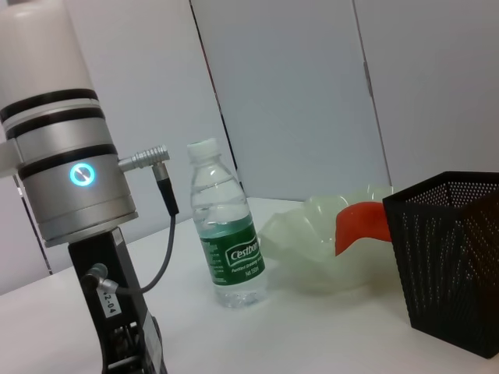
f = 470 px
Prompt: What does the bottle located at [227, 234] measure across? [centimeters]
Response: 5.8 centimeters

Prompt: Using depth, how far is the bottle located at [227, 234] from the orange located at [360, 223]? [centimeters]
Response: 13.4 centimeters

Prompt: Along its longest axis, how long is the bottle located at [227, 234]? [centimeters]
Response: 17.6 centimeters

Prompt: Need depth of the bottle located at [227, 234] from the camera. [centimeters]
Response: 47.6 centimeters

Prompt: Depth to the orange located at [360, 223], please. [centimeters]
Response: 47.3 centimeters

